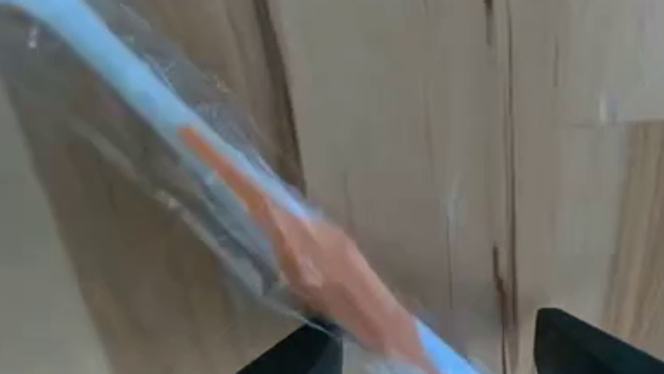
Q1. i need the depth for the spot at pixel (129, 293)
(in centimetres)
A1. Approx. 10.4 cm

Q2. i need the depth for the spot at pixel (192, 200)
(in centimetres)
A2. Approx. 9.7 cm

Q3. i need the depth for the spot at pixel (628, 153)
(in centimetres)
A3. Approx. 9.2 cm

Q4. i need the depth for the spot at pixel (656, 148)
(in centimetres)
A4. Approx. 9.1 cm

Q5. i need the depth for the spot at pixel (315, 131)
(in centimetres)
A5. Approx. 9.2 cm

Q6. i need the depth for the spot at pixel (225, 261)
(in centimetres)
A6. Approx. 10.1 cm

